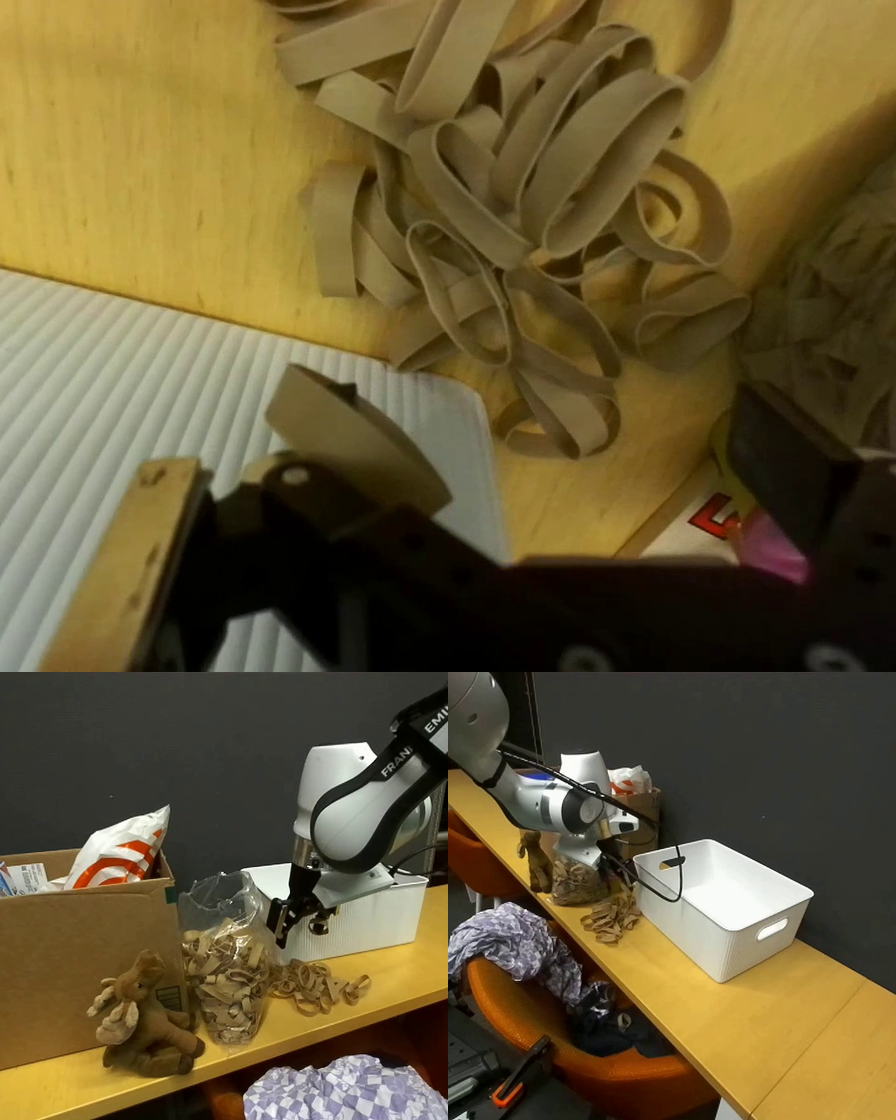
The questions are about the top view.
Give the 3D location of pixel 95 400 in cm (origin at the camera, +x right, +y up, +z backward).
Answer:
(-10.9, -2.0, -20.9)

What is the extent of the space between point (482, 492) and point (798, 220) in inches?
5.67

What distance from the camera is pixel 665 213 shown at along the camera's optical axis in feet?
0.783

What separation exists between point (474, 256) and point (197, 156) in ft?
0.333

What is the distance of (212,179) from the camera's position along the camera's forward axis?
0.770ft

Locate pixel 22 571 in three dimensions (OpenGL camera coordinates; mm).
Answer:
(-100, -55, -157)

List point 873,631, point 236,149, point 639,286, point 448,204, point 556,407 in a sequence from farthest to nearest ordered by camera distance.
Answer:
point 556,407 > point 639,286 > point 236,149 > point 448,204 > point 873,631

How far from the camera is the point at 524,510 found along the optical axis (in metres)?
0.326

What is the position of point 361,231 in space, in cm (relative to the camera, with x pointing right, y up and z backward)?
(-2.9, 3.4, -22.5)

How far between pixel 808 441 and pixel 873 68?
0.478 ft

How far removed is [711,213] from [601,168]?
0.065m

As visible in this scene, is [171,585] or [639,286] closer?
[171,585]

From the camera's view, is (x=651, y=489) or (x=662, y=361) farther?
(x=651, y=489)

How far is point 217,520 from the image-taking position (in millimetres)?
112

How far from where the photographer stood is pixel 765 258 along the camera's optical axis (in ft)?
0.817

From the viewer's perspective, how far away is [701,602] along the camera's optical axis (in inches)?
3.34

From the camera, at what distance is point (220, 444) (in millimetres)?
210

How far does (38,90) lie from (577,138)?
0.570 feet

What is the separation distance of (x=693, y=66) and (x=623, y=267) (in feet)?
0.234

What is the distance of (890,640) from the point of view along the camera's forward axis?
0.243 ft

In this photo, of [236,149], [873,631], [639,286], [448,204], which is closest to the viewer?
[873,631]

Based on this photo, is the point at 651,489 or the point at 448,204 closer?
the point at 448,204

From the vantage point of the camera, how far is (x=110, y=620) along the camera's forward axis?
8.0cm
